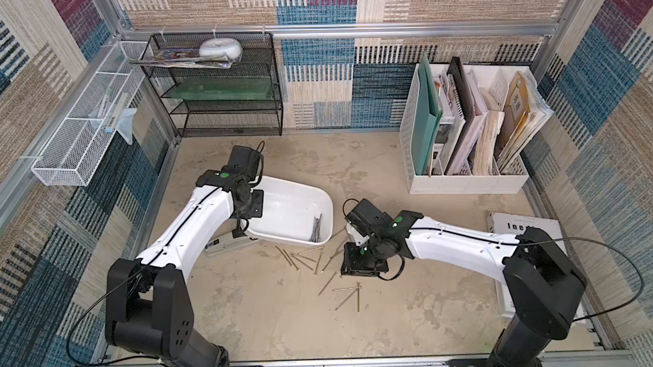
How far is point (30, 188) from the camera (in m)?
0.630
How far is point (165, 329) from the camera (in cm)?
43.6
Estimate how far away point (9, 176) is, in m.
0.617
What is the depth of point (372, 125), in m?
1.264
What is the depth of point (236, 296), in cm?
87.4
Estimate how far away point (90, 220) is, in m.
0.836
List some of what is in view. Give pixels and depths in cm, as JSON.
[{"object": "steel nail", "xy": [332, 276], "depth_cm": 90.4}, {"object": "green folder in organizer", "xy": [426, 116], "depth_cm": 83.3}, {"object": "steel nail", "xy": [277, 247], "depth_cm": 95.0}, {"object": "steel nail lower pair", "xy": [358, 285], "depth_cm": 88.6}, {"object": "white desktop file organizer", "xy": [457, 123], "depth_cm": 89.4}]
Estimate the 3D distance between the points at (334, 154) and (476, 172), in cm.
44.0
